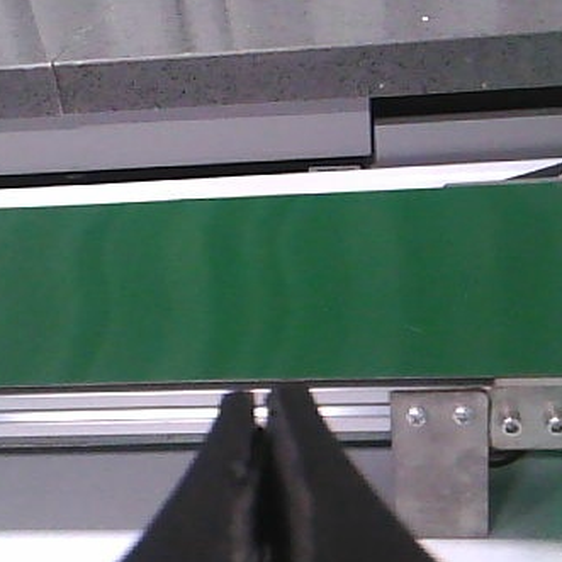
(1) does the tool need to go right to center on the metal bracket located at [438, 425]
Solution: Yep
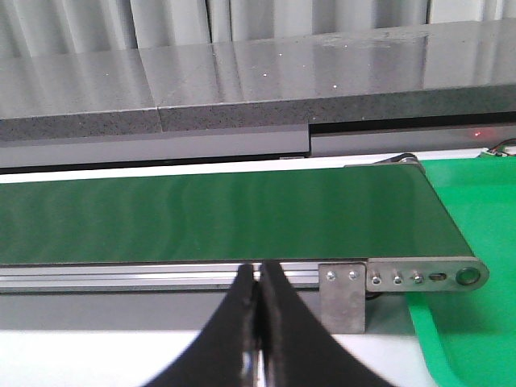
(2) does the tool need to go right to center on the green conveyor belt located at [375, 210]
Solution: Yep
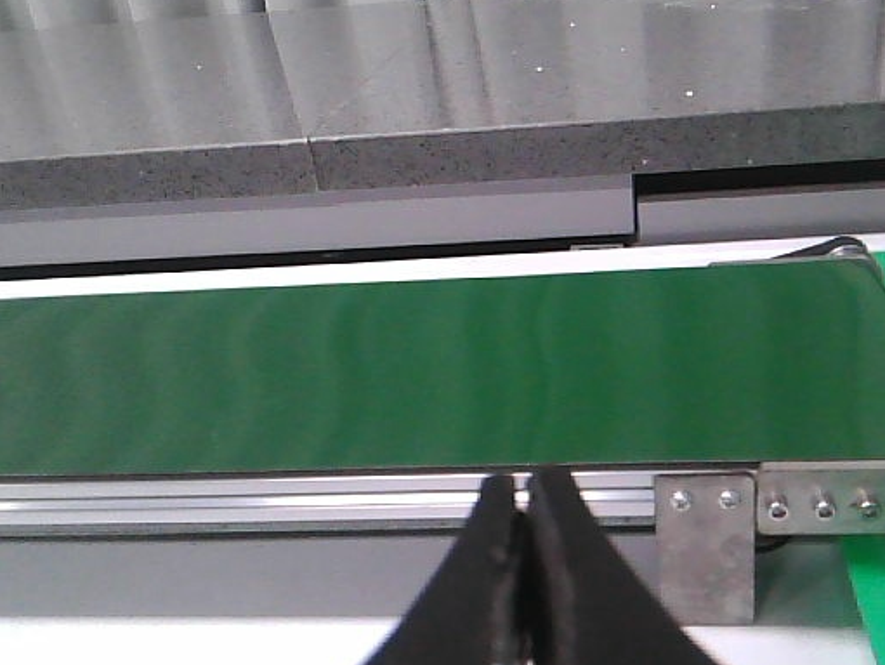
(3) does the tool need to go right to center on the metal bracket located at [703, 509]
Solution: Yep
